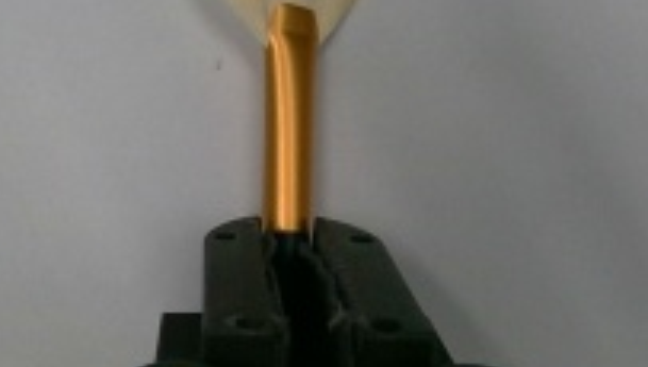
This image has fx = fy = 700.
Query: Find the depth of the fan brush. Report lengths in millimeters. Leave out the unit.
Result: 110
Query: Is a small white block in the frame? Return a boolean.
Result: False
Query: How far does the camera sit from the point at (483, 209)? Report lengths in millimeters. Leave out the unit.
Result: 113
